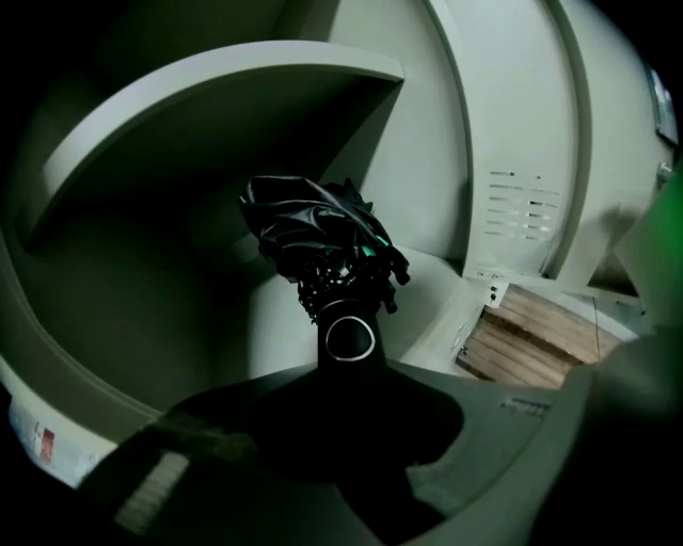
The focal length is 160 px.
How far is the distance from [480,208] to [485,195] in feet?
0.04

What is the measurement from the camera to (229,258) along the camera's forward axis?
0.34 m

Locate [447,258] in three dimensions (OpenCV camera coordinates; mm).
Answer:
(129, -20, 180)

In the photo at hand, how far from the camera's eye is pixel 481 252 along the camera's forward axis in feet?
0.44

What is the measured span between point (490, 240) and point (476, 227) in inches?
0.78

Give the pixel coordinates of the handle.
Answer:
[349, 338]

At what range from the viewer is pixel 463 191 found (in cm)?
12.4

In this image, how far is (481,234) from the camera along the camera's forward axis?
4.85 inches

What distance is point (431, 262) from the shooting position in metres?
0.18

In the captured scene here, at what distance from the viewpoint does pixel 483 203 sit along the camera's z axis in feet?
0.35

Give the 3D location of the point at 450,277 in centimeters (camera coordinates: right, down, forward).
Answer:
(11.8, 0.3, 15.9)

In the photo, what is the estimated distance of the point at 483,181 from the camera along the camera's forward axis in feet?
0.32

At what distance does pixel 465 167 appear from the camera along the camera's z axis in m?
0.11

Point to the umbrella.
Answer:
(320, 240)
